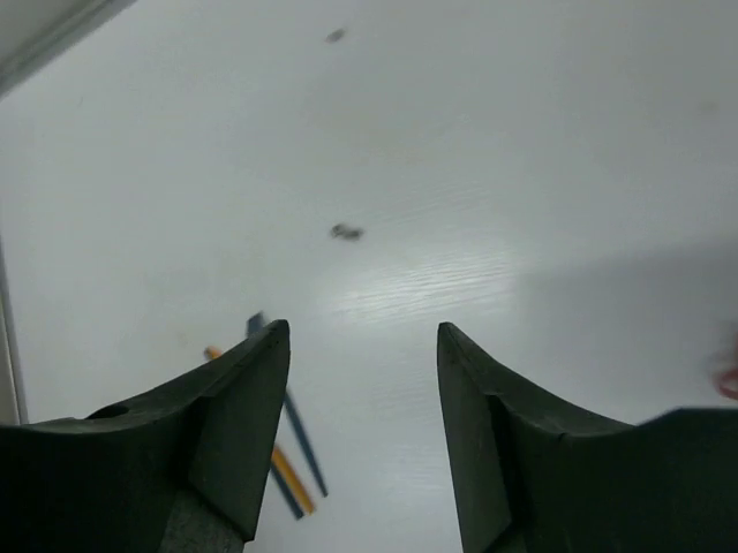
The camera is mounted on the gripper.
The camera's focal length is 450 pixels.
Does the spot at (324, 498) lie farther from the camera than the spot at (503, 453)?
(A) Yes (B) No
A
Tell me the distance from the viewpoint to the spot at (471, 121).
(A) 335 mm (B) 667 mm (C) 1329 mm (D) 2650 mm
A
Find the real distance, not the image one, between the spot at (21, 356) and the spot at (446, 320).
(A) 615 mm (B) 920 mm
A
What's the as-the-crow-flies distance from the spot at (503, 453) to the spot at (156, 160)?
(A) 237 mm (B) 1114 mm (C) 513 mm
C
